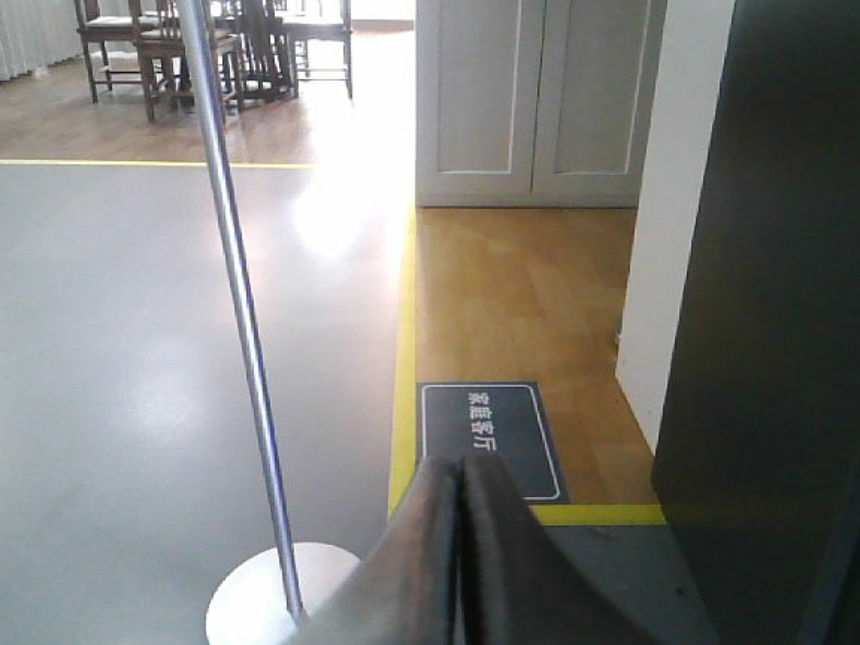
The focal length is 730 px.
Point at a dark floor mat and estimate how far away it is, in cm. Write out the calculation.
Location: (487, 438)
Opposite edges: (420, 442), (551, 442)
Size in the image = 551 - 420 = 131 px
Real size ~ 29.4 cm
Distance = focal length * real size / size in the image = 730 * 29.4 / 131 = 163.8 cm
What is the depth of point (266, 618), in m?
1.179
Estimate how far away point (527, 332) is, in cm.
209.3
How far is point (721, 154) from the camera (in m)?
1.142
